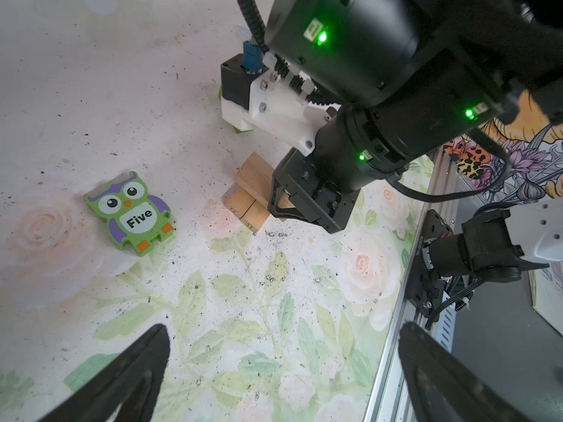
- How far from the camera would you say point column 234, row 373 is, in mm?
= 245
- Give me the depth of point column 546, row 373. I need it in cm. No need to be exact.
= 49
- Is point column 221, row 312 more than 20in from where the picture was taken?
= No
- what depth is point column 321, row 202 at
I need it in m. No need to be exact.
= 0.18
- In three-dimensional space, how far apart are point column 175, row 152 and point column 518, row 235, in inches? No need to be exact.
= 17
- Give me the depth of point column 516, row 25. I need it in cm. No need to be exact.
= 8
